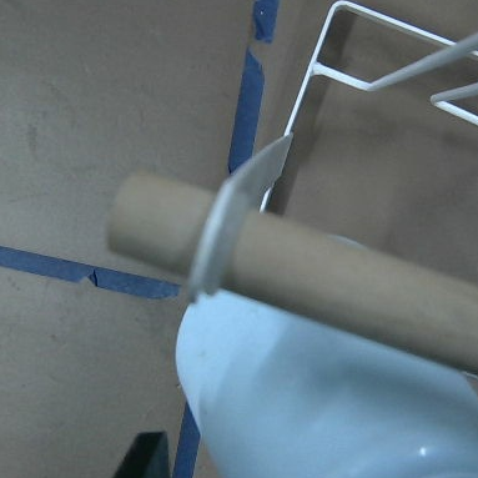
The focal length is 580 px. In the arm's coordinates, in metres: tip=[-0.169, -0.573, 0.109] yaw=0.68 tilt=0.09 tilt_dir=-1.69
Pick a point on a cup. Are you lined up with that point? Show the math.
Cup: pixel (335, 433)
Where the gripper would land: (340, 324)
Gap right in the picture ≈ -0.001 m
Gap up in the picture ≈ 0.025 m (measured parallel to the ground, though from here the point appears below the landing spot)
Picture right, in the arm's axes = (cos(yaw), sin(yaw)) = (cos(0.68), sin(0.68)) = (0.778, 0.629)
Picture up, in the arm's axes = (-sin(yaw), cos(yaw)) = (-0.629, 0.778)
Move = gap right * picture right + gap up * picture up = -0.001 * (0.778, 0.629) + 0.025 * (-0.629, 0.778) = (-0.017, 0.019) m
Goal = tip + move = (-0.169, -0.573) + (-0.017, 0.019) = (-0.186, -0.554) m
Length of the move = sqrt((-0.017)^2 + 0.019^2) = 0.025 m
Lined up (within 0.02 m)? 0.025 >= 0.02, so no
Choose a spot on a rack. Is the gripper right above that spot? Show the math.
Rack: pixel (448, 49)
Where the gripper would land: (340, 324)
Gap right in the picture ≈ 0.046 m
Gap up in the picture ≈ 0.121 m
Picture right, in the arm's axes = (cos(yaw), sin(yaw)) = (cos(0.68), sin(0.68)) = (0.778, 0.629)
Picture up, in the arm's axes = (-sin(yaw), cos(yaw)) = (-0.629, 0.778)
Move = gap right * picture right + gap up * picture up = 0.046 * (0.778, 0.629) + 0.121 * (-0.629, 0.778) = (-0.040, 0.123) m
Goal = tip + move = (-0.169, -0.573) + (-0.040, 0.123) = (-0.209, -0.450) m
Length of the move = sqrt((-0.040)^2 + 0.123^2) = 0.129 m
Lined up (within 0.02 m)? 0.129 >= 0.02, so no
